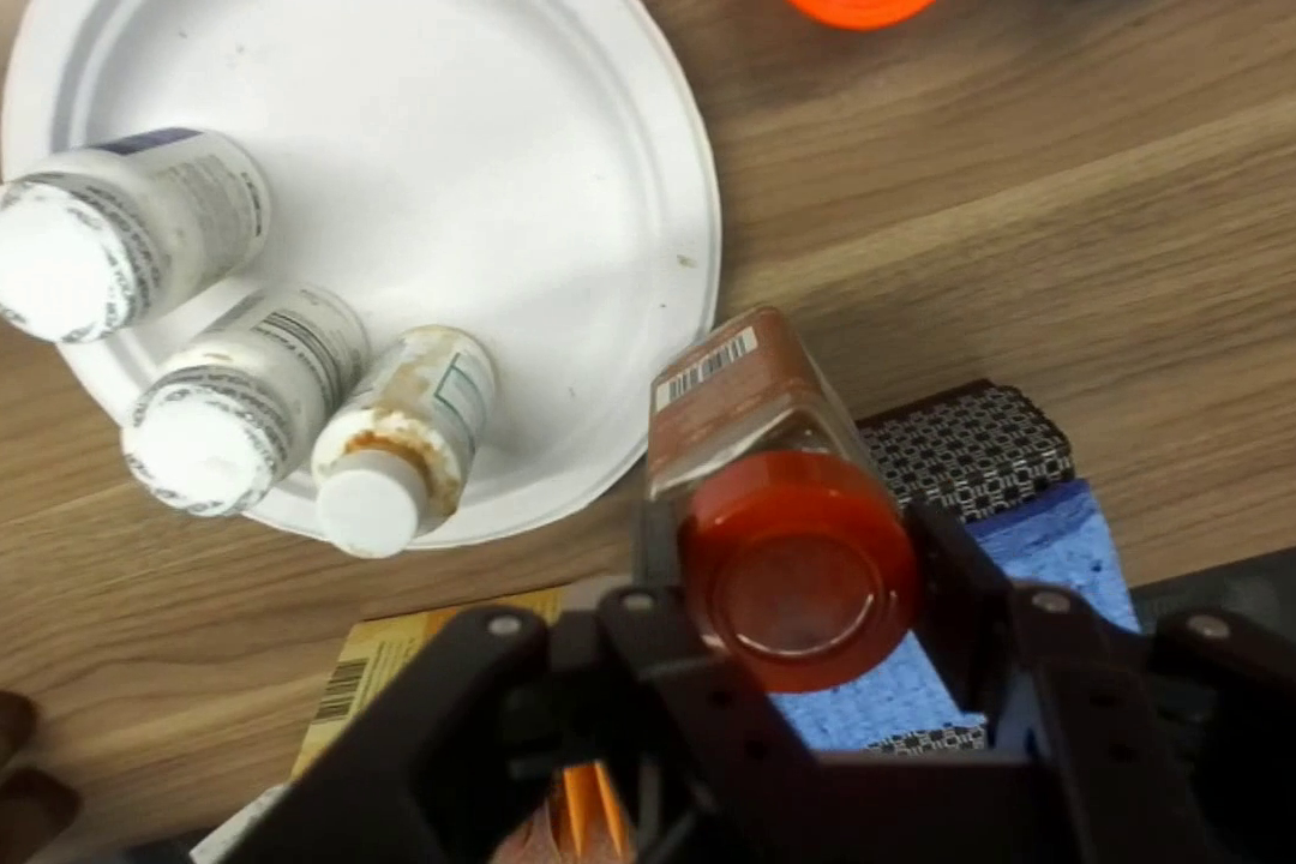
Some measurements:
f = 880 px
Prompt: Imagine someone sliding the plate at (x=471, y=133) over to the spice jar at (x=797, y=556). Right or left, in the image?
Response: Right

Prompt: With the gripper camera view in mind, would the plain white cap at (x=375, y=496) be narrower than 0.068 m?
Response: Yes

Prompt: Which side of the image would the plate at (x=471, y=133) move toward on its way to the purple label at (x=130, y=145), the left or the right?
Response: Left

Prompt: Going by the picture alone, is the spice jar at (x=797, y=556) up or down from the purple label at (x=130, y=145)? One word.
Response: Down

Prompt: In the camera image, is the spice jar at (x=797, y=556) up or down from the plate at (x=471, y=133)?
Response: Down

Prompt: Find the plain white cap at (x=375, y=496) in the image. Is the spice jar at (x=797, y=556) to the right or left of it?
Response: Right

Prompt: In this wrist-camera image, is the spice jar at (x=797, y=556) closer to the camera than the purple label at (x=130, y=145) or farther from it?
Response: Closer

Prompt: depth check: moving the plain white cap at (x=375, y=496) to the spice jar at (x=797, y=556), does it go closer to the camera or farther from it?
Response: Closer

